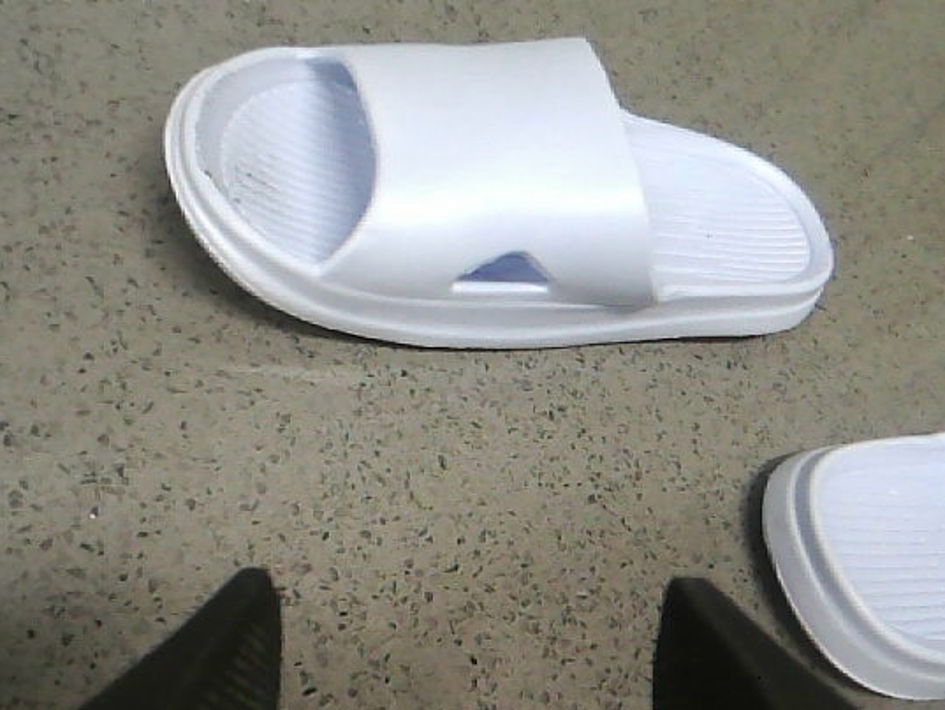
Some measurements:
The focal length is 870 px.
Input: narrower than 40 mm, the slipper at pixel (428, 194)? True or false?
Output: false
